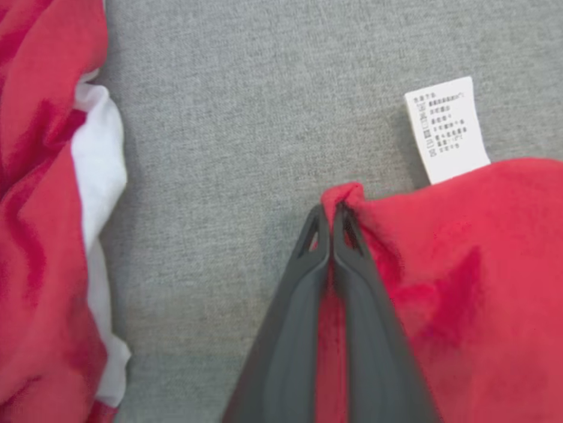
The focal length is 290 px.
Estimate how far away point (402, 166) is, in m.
0.113
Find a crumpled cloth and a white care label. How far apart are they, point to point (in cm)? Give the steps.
Crumpled cloth: at (12, 200), depth: about 9.6 cm
White care label: at (451, 128), depth: about 10.9 cm
Difference in the image plane: about 15.7 cm
Depth difference = 10.9 - 9.6 = 1.3 cm
Total distance = sqrt(difference in the image plane^2 + depth difference^2) = sqrt(15.7^2 + 1.3^2) = 15.8 cm
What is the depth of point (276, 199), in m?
0.114
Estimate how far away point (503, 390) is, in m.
0.102
